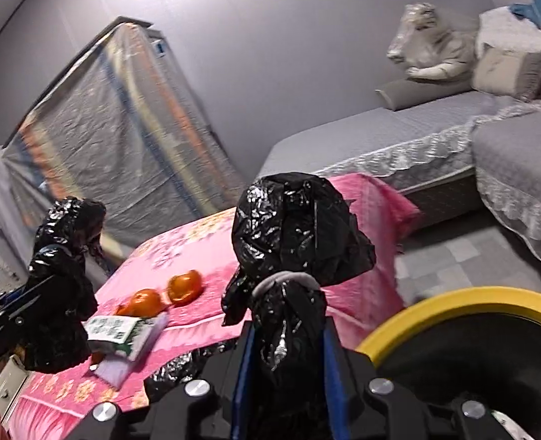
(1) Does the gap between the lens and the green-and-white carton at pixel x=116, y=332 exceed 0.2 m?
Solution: Yes
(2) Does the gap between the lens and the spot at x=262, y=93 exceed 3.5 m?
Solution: No
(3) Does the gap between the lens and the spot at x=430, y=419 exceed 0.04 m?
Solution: Yes
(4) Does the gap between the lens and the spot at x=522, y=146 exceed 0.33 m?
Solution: Yes
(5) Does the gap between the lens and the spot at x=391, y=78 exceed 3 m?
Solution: No
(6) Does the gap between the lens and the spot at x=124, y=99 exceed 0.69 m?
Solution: Yes
